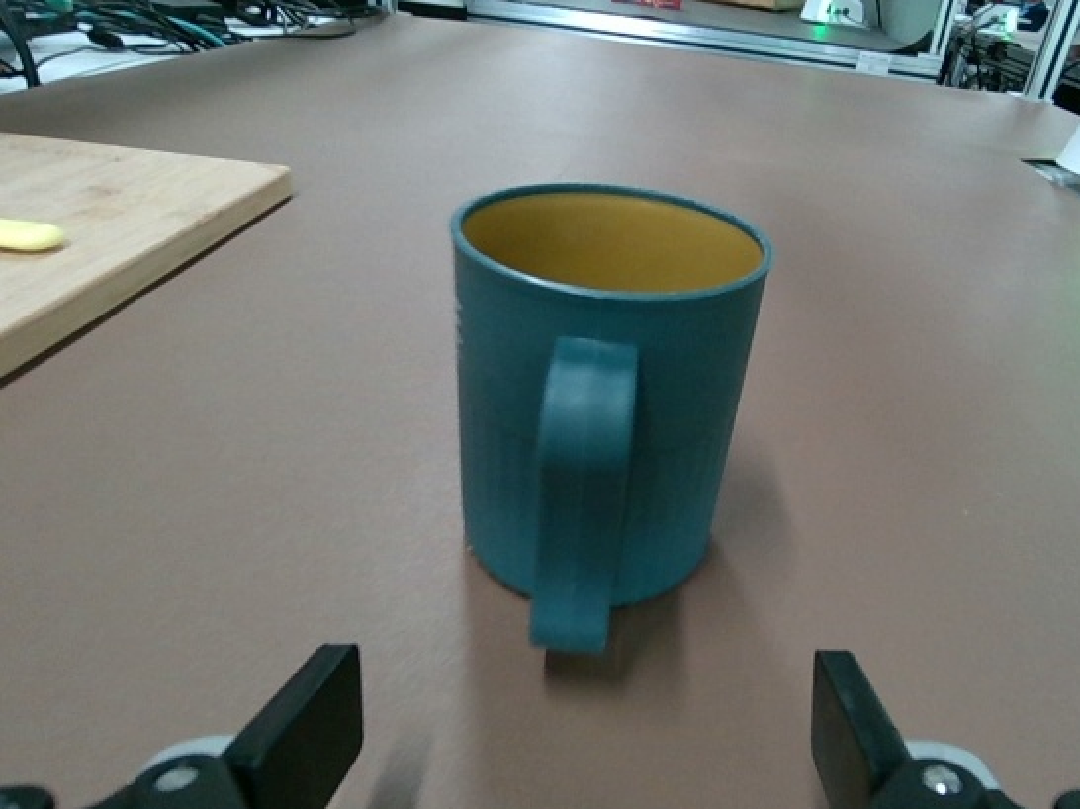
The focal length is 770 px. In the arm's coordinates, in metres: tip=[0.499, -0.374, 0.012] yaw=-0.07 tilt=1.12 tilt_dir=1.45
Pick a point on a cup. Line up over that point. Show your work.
Cup: at (608, 416)
Where the gripper would land: (584, 731)
Error right in the image ~ 0.000 m
Error up in the image ~ 0.018 m
Image right, in the arm's axes = (cos(yaw), sin(yaw)) = (cos(-0.07), sin(-0.07)) = (0.998, -0.070)
Image up, in the arm's axes = (-sin(yaw), cos(yaw)) = (0.070, 0.998)
Move = error right * image right + error up * image up = 0.000 * (0.998, -0.070) + 0.018 * (0.070, 0.998) = (0.001, 0.018) m
Goal = tip + move = (0.499, -0.374) + (0.001, 0.018) = (0.500, -0.356) m
Length of the move = sqrt(0.001**2 + 0.018**2) = 0.018 m
Lined up to begin with (within 0.02 m)? 0.018 < 0.02, so yes
